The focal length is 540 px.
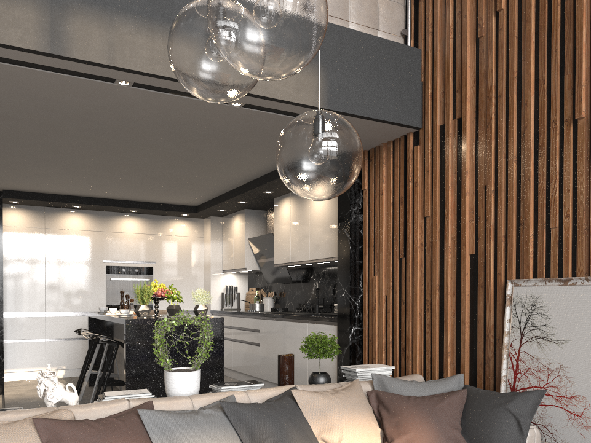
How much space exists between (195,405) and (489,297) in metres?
2.04

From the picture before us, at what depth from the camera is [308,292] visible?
6.61 meters

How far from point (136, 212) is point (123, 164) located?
2.45 meters

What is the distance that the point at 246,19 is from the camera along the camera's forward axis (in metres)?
1.04

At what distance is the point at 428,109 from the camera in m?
4.24

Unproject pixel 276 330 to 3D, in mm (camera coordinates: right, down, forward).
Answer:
(-216, 1228, 5993)

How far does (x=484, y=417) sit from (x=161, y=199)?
550 centimetres

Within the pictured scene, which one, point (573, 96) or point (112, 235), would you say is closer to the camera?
point (573, 96)

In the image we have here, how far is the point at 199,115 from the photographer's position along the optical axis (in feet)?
13.2

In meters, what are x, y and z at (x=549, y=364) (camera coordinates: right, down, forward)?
(1.47, 0.83, 3.03)

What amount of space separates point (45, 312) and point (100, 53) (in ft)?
16.4

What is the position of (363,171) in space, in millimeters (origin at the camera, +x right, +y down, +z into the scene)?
(601, -431, 4910)

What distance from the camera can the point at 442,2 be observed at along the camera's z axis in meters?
4.27

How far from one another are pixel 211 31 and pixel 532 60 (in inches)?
115

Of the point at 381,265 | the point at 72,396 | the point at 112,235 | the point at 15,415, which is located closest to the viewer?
the point at 15,415

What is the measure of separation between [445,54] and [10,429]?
366 cm

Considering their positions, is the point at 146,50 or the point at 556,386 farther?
the point at 146,50

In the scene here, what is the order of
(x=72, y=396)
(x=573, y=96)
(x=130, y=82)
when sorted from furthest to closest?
(x=130, y=82), (x=573, y=96), (x=72, y=396)

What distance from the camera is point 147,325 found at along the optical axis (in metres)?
4.64

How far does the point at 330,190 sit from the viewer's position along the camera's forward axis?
144 centimetres

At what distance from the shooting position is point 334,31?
13.1 feet

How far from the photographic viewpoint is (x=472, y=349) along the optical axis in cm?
365

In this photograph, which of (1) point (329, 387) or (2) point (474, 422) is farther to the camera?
(1) point (329, 387)
